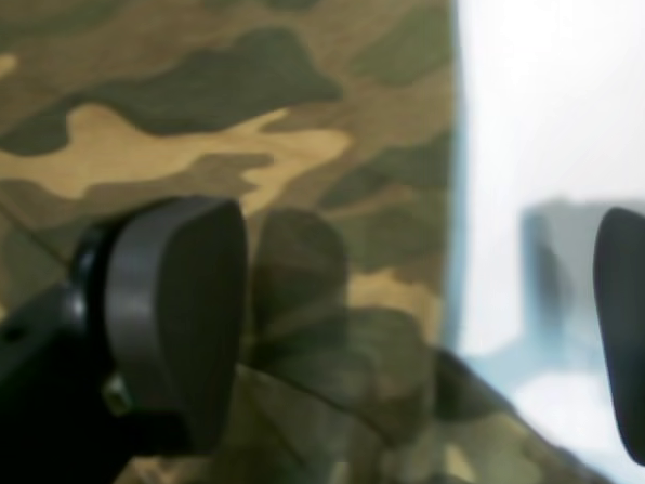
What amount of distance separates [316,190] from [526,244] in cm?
4.9

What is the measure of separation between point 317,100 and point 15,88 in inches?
2.84

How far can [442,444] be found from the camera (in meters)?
0.119

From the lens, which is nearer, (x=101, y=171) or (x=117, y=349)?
(x=117, y=349)

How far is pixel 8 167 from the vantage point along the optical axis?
147mm

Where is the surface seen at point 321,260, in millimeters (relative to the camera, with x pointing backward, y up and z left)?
(-124, -4, 0)

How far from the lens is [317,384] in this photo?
0.124 m

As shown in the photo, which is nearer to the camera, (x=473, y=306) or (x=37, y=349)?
(x=37, y=349)

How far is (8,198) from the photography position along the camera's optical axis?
0.474 ft

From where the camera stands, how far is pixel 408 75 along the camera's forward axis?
0.404 feet

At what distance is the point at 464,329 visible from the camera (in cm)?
12.7

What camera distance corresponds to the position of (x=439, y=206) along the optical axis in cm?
12.5

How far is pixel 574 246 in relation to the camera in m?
0.126

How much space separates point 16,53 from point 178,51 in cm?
4.1

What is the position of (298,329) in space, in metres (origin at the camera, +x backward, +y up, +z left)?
(-0.126, -0.019, 0.005)

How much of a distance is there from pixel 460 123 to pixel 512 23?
0.024 metres

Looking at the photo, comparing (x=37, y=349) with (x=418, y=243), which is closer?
(x=37, y=349)

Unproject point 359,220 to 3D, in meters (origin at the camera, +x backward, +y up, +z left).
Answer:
(-0.122, 0.004, -0.008)

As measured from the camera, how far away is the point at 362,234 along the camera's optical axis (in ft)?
0.400

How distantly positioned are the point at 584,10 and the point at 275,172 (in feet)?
0.239
